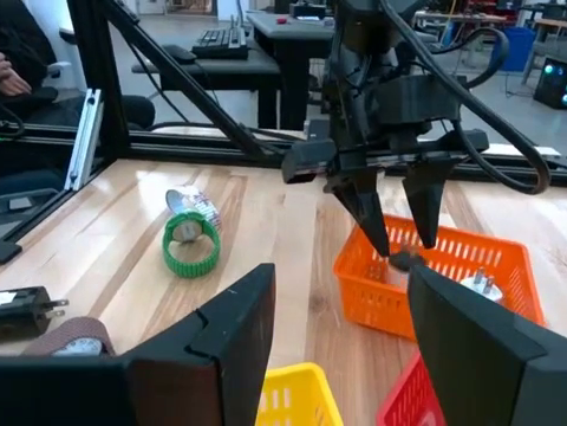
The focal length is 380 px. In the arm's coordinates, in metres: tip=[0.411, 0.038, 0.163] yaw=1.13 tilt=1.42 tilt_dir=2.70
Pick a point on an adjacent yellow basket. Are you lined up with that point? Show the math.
Adjacent yellow basket: at (297, 404)
Spot straight below the gripper: below the picture
Gap right in the picture: about -0.011 m
Gap up in the picture: about 0.059 m
Picture right, in the arm's axes = (cos(yaw), sin(yaw)) = (cos(1.13), sin(1.13)) = (0.427, 0.904)
Picture up, in the arm's axes = (-sin(yaw), cos(yaw)) = (-0.904, 0.427)
Move = gap right * picture right + gap up * picture up = -0.011 * (0.427, 0.904) + 0.059 * (-0.904, 0.427) = (-0.058, 0.015) m
New position = tip + move = (0.411, 0.038) + (-0.058, 0.015) = (0.353, 0.053) m
Distance to move = sqrt((-0.058)^2 + 0.015^2) = 0.060 m
Lined up (within 0.02 m)? 0.060 >= 0.02, so no
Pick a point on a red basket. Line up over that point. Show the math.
Red basket: at (409, 408)
Spot straight below the gripper: below the picture
Gap right in the picture: about 0.055 m
Gap up in the picture: about 0.055 m
Picture right, in the arm's axes = (cos(yaw), sin(yaw)) = (cos(1.13), sin(1.13)) = (0.427, 0.904)
Picture up, in the arm's axes = (-sin(yaw), cos(yaw)) = (-0.904, 0.427)
Move = gap right * picture right + gap up * picture up = 0.055 * (0.427, 0.904) + 0.055 * (-0.904, 0.427) = (-0.026, 0.073) m
New position = tip + move = (0.411, 0.038) + (-0.026, 0.073) = (0.385, 0.111) m
Distance to move = sqrt((-0.026)^2 + 0.073^2) = 0.077 m
Lined up to begin with (within 0.02 m)? 0.077 >= 0.02, so no
